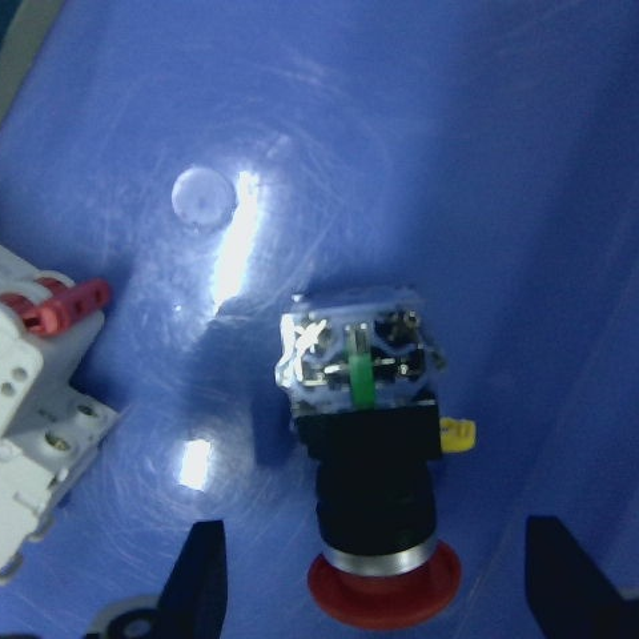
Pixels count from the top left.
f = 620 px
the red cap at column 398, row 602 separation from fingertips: 2 centimeters
